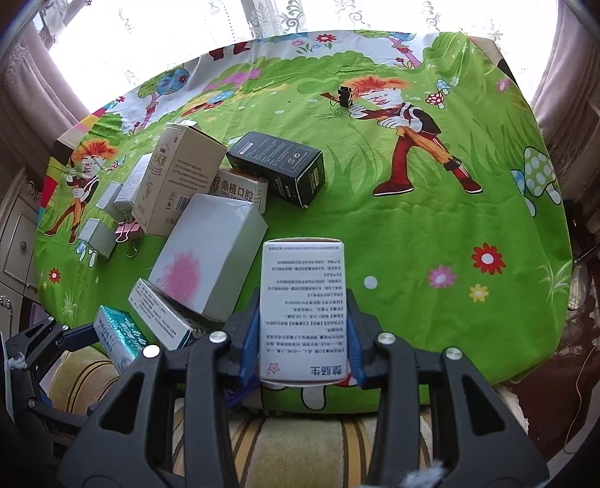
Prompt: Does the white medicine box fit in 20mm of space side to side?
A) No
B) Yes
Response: A

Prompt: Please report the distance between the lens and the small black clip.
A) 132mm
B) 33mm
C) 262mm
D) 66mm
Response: C

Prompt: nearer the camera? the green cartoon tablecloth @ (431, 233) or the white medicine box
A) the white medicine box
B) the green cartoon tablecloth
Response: A

